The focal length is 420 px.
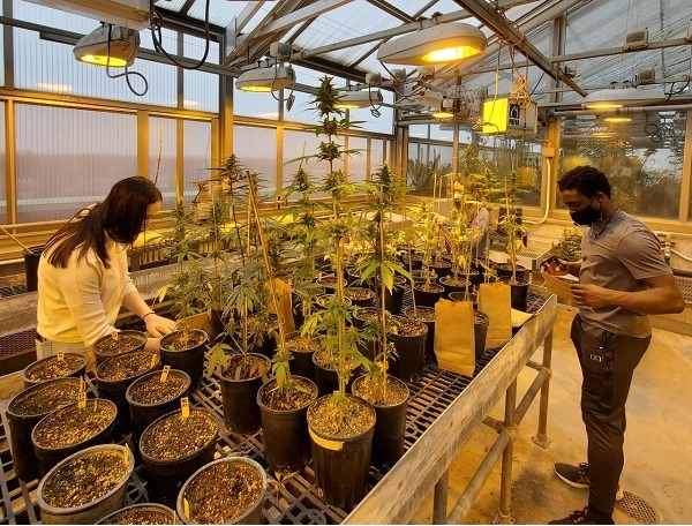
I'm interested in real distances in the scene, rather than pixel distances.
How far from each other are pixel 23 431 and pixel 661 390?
4.09m

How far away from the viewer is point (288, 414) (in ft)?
3.79

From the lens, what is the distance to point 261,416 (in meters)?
1.26

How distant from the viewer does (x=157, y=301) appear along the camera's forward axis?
2.46 metres

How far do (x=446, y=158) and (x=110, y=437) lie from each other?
695cm

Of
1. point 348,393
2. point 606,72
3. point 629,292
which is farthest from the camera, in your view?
point 606,72

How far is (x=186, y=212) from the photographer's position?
225 centimetres

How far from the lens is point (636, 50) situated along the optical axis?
3.21 meters

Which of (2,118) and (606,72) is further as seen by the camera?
(606,72)

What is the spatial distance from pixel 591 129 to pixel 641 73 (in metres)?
1.47

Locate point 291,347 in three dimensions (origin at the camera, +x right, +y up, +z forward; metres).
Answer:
(-0.21, -0.33, 1.63)

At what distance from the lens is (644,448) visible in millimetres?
2637

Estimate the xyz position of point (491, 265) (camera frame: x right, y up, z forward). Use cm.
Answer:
(102, -2, 292)

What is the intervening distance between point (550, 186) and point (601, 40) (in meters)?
1.85

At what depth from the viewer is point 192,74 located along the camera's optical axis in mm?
4391

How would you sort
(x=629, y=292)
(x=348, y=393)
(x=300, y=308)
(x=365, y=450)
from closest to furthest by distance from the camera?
(x=365, y=450), (x=348, y=393), (x=629, y=292), (x=300, y=308)

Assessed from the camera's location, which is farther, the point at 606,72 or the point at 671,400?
the point at 606,72

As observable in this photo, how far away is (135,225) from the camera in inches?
58.3

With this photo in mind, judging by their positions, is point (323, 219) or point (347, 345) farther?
point (323, 219)

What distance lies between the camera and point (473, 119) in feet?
16.1

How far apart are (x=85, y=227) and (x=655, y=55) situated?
19.7ft

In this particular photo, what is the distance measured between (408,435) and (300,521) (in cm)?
46

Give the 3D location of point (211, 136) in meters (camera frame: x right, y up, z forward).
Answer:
(-1.50, 1.41, 4.67)
